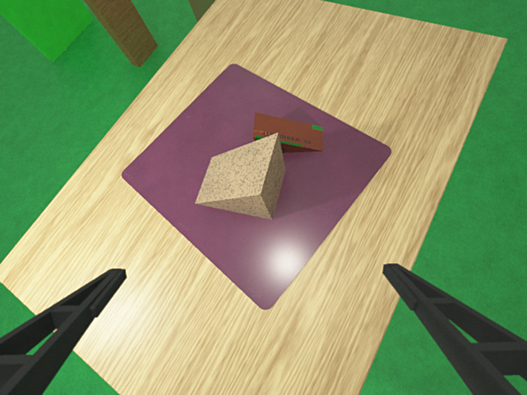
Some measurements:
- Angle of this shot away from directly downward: 24 degrees
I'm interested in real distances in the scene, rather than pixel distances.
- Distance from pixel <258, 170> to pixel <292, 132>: 0.134 m
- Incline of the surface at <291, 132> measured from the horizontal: 25 degrees
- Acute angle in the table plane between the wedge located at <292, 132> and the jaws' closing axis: 4 degrees
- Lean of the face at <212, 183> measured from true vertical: 52 degrees
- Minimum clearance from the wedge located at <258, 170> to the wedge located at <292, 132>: 0.021 m
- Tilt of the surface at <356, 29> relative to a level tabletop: 0 degrees
